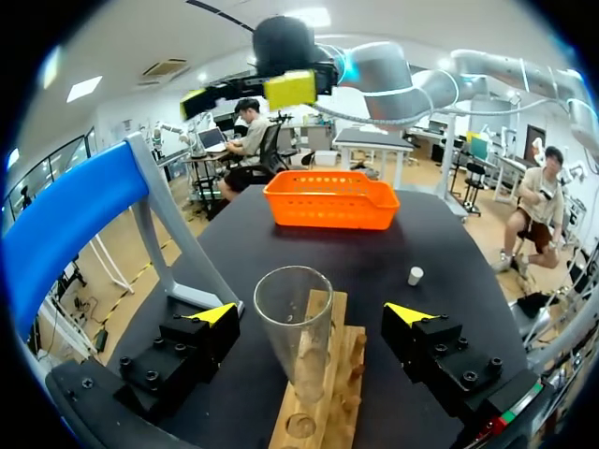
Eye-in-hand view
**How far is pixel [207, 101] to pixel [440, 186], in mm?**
2514mm

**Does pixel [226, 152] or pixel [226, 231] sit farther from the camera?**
Pixel [226, 152]

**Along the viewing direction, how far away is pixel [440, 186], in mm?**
1961mm

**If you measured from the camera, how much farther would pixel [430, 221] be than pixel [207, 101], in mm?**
309mm

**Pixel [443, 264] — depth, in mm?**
324mm

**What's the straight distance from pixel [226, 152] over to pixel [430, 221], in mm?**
1805mm

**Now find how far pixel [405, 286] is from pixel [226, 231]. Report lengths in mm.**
405mm

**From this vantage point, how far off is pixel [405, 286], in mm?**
293mm

